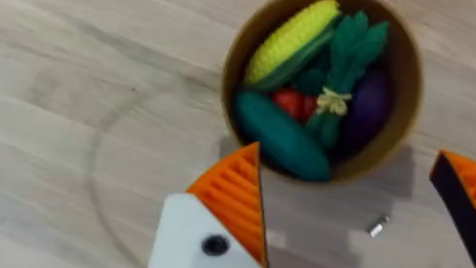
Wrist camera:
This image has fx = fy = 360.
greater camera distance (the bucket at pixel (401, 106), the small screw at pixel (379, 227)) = small screw
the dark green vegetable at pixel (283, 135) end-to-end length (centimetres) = 9.5
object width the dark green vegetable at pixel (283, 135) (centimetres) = 3.6
